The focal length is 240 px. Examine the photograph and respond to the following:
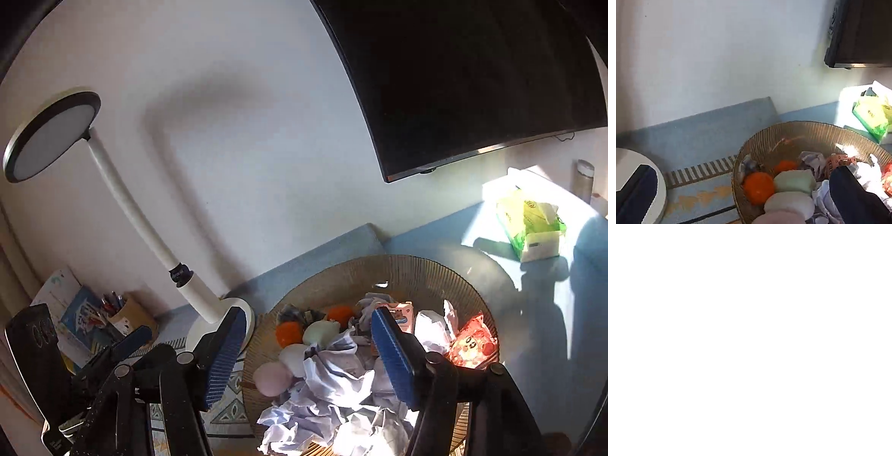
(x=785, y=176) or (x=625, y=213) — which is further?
(x=785, y=176)

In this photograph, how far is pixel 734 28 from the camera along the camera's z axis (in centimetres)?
33.7

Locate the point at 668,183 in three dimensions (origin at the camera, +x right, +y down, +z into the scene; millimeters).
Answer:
(-114, 96, 292)

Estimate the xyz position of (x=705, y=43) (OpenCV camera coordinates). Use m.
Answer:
(-0.070, -0.098, 0.326)

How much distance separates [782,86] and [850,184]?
0.38 metres

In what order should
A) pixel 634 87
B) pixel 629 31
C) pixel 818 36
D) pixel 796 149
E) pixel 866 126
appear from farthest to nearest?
pixel 866 126, pixel 818 36, pixel 796 149, pixel 634 87, pixel 629 31

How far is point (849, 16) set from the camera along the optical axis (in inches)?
12.35

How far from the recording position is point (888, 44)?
408 mm

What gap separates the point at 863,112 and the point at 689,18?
1.553 ft

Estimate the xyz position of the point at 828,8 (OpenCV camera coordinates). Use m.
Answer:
(0.149, -0.201, 0.415)

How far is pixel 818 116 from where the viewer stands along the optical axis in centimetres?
53.5

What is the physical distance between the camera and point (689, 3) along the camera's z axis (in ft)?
0.92

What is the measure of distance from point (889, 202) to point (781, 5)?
0.33m

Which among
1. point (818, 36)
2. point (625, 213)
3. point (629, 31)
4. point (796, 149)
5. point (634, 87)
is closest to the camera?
point (625, 213)

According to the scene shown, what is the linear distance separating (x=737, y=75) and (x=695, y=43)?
0.10 metres

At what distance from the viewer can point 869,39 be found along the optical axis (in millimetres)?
363

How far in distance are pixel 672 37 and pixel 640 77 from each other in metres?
0.07

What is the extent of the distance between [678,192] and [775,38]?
28.7cm

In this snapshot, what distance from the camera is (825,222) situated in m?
0.21

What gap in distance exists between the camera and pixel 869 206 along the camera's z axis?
77 millimetres

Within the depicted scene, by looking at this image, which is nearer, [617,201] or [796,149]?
[617,201]

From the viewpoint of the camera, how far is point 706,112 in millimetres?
393

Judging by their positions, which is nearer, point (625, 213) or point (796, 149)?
point (625, 213)
